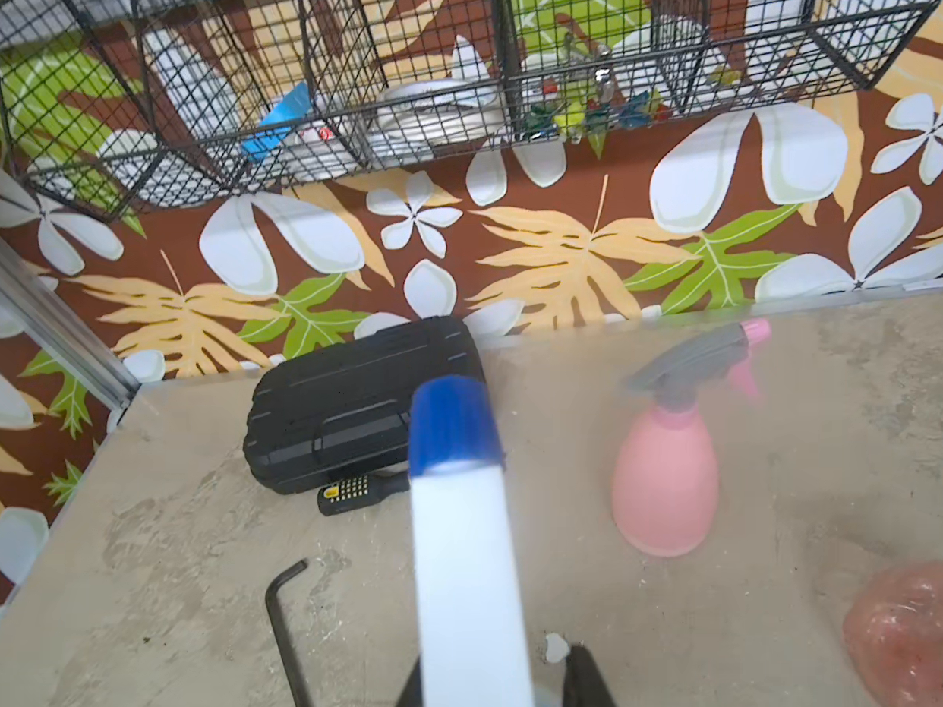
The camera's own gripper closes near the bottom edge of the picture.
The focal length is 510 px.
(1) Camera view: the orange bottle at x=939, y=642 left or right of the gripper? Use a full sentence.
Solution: To center on the orange bottle at x=939, y=642, the arm must translate right.
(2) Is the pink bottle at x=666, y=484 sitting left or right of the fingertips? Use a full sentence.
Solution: With respect to the fingers, the pink bottle at x=666, y=484 is located on the right.
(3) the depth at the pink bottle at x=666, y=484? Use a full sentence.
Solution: From the lens, the pink bottle at x=666, y=484 is about 0.374 meters away.
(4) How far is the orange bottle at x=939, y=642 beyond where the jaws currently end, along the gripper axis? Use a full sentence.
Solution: The approach-axis offset between the TCP and the orange bottle at x=939, y=642 is 0.140 meters.
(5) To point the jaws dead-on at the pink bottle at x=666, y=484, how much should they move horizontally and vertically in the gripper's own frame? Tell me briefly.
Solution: You'd move 0.120 meters to the right and 0.139 meters down.
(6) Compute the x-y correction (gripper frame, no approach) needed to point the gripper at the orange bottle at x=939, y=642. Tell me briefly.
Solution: You'd move 0.251 meters to the right and 0.164 meters down.
